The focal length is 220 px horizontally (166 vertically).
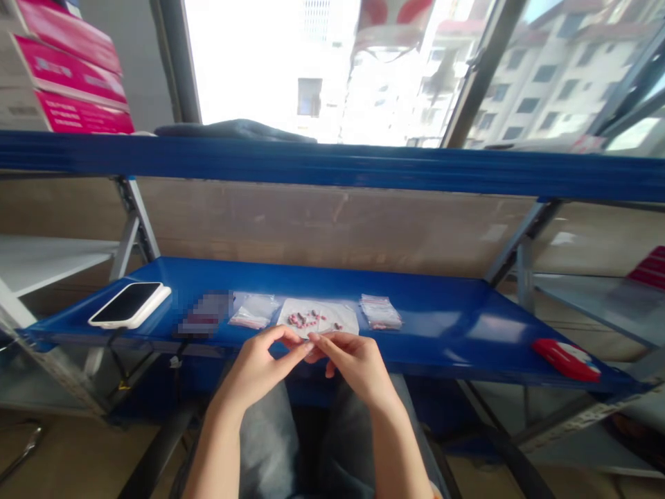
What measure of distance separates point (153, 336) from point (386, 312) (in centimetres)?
51.4

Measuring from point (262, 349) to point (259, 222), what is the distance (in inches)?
43.03

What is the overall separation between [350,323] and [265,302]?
0.199 metres

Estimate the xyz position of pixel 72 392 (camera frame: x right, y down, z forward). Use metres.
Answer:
(-0.667, 0.491, 0.467)

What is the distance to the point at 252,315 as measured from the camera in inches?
17.77

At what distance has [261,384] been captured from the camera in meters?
0.224

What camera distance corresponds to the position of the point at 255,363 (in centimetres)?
23.2

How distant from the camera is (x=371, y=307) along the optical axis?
54.5cm

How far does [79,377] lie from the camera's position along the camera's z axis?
1.503 feet

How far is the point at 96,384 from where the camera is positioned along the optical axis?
50.3cm

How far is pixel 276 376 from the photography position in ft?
0.771

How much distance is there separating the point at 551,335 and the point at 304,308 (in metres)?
0.588

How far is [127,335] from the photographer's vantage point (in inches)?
14.25

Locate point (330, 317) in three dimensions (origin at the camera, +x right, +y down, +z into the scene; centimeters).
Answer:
(-0.9, 20.4, 49.6)

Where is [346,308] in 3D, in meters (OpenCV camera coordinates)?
(0.028, 0.188, 0.535)

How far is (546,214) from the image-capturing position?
2.295ft
